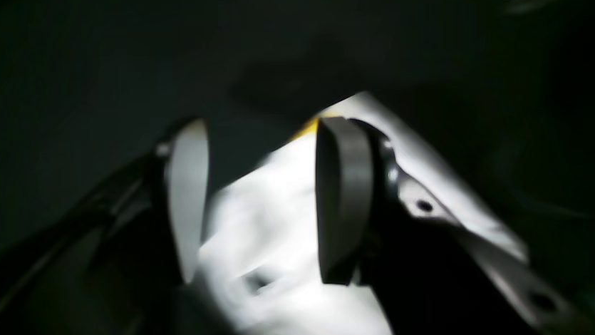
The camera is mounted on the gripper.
Depth reading at the spot at pixel x=516, y=49?
(A) 46.0 cm
(B) 22.2 cm
(C) 10.7 cm

(A) 46.0 cm

Depth comparison between the spot at pixel x=281, y=87 and the spot at pixel x=519, y=77: which is farther?
(A) the spot at pixel x=281, y=87
(B) the spot at pixel x=519, y=77

(B) the spot at pixel x=519, y=77

camera to the spot at pixel x=338, y=68 distance pls
(A) 167.2 cm
(B) 81.3 cm
(C) 39.5 cm

(C) 39.5 cm

Give me the depth of the spot at pixel x=384, y=74.
(A) 26.8 cm
(B) 40.5 cm

(B) 40.5 cm

